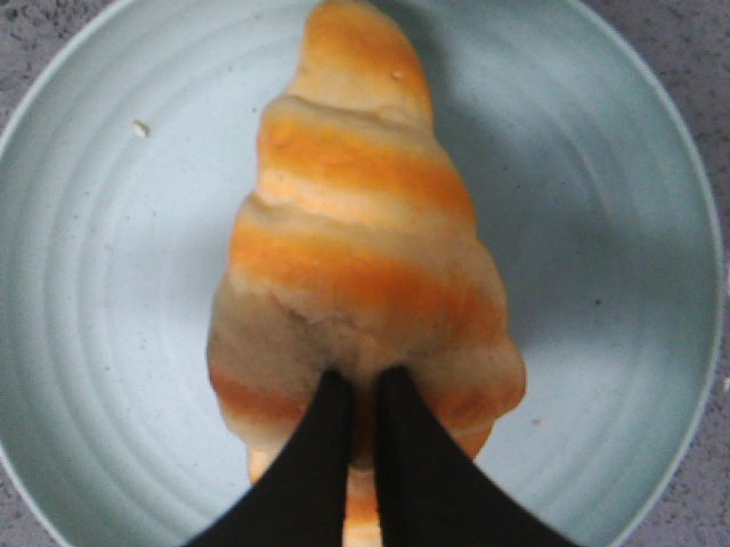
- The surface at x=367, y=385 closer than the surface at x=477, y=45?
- Yes
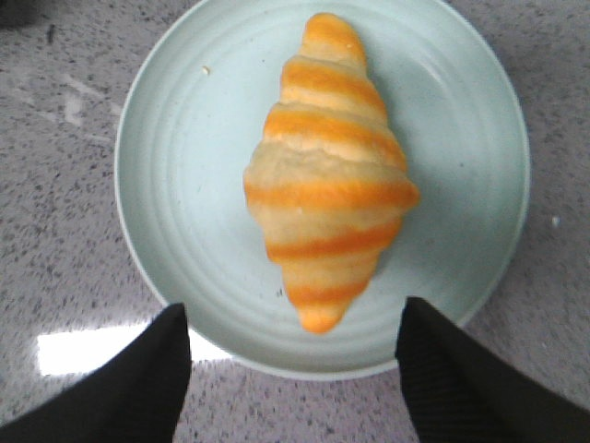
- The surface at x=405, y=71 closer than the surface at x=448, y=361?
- No
